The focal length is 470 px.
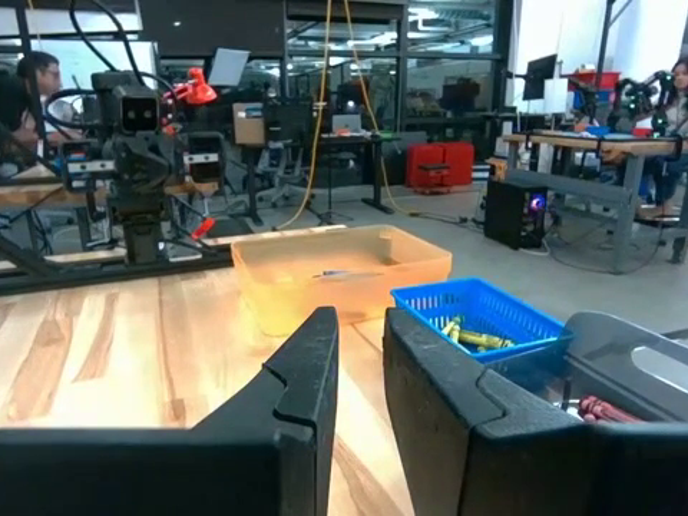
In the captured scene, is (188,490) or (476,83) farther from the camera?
(476,83)

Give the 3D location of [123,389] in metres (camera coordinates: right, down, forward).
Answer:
(-0.205, 0.122, 0.425)

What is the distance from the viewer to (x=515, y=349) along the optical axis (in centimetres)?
38.2

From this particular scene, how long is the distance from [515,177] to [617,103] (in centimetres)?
79.3

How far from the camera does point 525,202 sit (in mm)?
3390

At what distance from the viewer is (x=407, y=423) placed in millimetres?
87

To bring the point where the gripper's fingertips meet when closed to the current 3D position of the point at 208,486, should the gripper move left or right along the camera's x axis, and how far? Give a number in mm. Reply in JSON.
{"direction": "left", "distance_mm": 16}

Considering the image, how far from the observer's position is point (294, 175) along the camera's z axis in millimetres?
4577

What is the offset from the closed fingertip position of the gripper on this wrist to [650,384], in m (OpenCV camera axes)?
(0.221, 0.076, 0.245)

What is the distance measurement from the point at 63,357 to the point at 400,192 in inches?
199.40

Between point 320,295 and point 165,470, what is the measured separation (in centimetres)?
49.6

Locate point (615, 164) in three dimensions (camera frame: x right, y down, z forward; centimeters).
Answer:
(180.2, -62.5, 316.3)

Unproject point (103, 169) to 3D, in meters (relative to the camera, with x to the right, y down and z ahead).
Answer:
(-0.276, -0.102, 0.525)

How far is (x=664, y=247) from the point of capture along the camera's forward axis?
3472mm

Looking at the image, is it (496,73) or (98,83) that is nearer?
(98,83)

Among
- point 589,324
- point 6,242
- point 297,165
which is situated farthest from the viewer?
point 297,165

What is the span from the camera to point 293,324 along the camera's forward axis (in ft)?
1.742

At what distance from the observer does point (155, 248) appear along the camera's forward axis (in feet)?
2.333

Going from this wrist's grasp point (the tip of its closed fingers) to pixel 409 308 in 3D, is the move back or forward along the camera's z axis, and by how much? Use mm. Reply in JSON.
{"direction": "forward", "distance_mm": 370}

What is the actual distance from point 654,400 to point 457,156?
5.403 metres

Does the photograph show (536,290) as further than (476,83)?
No

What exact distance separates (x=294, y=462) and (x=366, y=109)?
16.665 feet

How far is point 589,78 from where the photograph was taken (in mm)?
3639

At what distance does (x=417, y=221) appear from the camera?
4298 millimetres

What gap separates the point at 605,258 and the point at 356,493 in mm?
3520

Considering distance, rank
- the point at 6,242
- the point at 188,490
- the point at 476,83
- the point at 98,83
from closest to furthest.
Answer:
the point at 188,490, the point at 98,83, the point at 6,242, the point at 476,83

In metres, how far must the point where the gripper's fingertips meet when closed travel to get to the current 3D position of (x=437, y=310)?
0.428
